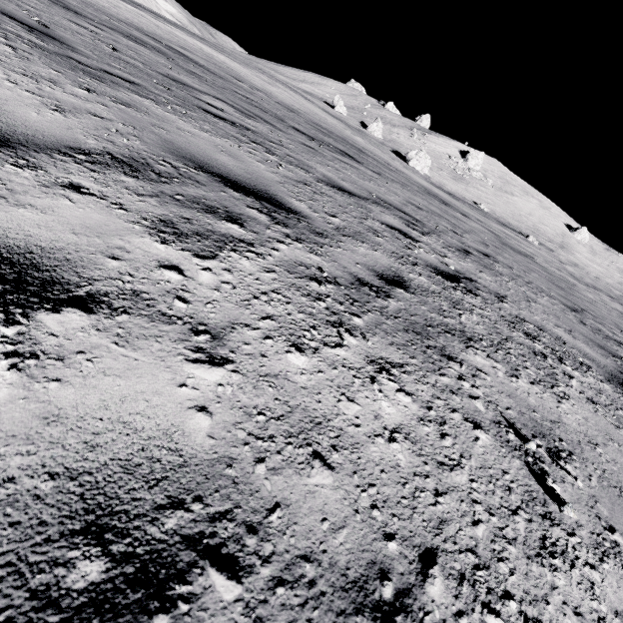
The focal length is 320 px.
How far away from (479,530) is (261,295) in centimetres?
123

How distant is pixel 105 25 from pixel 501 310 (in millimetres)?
10858

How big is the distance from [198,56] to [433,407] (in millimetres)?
16903

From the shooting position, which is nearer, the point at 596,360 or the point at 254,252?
the point at 254,252

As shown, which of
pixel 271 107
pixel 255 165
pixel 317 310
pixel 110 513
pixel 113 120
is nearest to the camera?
pixel 110 513

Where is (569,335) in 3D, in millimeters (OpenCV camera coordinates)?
(3361, 316, 4165)

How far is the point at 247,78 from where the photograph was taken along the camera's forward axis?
17.3 m

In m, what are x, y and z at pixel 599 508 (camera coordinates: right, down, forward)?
(1.27, 0.87, 1.41)

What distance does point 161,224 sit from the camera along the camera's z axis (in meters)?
1.64

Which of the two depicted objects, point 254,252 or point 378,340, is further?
point 254,252

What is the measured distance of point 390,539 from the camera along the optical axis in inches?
35.6

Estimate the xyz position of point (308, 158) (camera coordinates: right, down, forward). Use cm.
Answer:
(-6, -271, 564)

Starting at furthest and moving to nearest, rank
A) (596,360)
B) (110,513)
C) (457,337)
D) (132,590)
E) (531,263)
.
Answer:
(531,263) > (596,360) > (457,337) > (110,513) > (132,590)

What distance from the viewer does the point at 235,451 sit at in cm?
92

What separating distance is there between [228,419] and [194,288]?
64 cm

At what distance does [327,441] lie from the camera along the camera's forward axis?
1.07 metres

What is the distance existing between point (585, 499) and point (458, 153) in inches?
2872

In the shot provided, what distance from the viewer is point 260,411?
1050mm

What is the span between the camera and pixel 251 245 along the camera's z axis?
186cm

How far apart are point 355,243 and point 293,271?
123 centimetres

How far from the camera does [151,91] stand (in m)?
4.04

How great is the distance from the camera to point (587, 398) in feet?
8.27

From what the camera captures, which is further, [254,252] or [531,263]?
[531,263]
